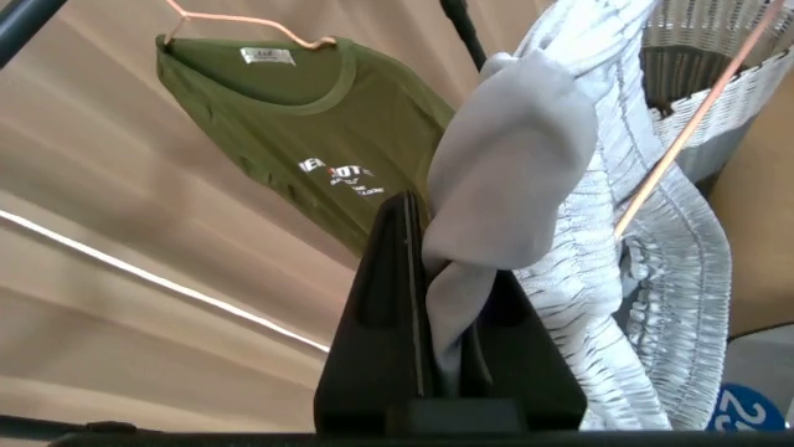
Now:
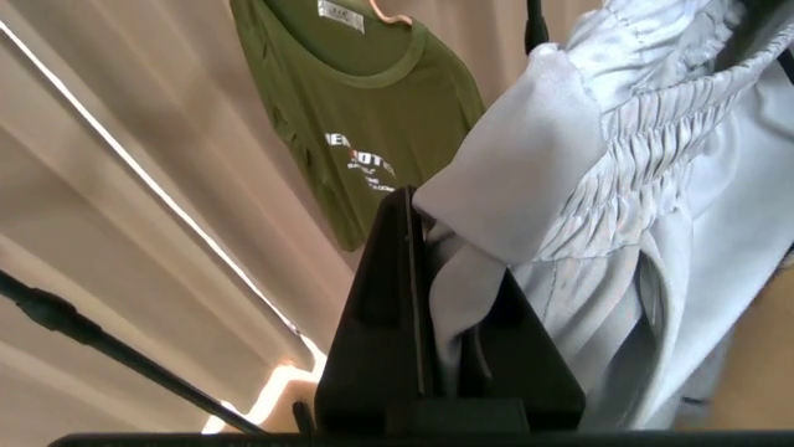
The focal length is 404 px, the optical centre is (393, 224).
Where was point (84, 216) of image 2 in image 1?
[106, 334]
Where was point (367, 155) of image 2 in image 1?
[345, 168]
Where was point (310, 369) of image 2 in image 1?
hidden
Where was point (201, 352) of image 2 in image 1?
[264, 410]
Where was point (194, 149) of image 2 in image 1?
[180, 230]
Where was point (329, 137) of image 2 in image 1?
[303, 165]
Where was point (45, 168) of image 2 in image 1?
[51, 306]
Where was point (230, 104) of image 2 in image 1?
[195, 176]
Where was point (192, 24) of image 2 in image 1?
[130, 117]
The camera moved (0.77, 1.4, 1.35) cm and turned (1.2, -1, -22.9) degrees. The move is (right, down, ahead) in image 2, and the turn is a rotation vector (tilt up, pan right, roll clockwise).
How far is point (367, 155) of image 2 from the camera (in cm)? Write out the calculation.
In image 1: (345, 168)
Lens distortion: small
With the camera's turn undone = (345, 168) rotated by (-1.2, 1, 22.9) degrees = (376, 164)
Disparity in x = 376 − 367 = 9 px, too small to triangulate
Depth ≈ 59.0 cm
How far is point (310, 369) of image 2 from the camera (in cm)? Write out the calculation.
In image 1: hidden, so can't triangulate
Depth ≈ 124.5 cm
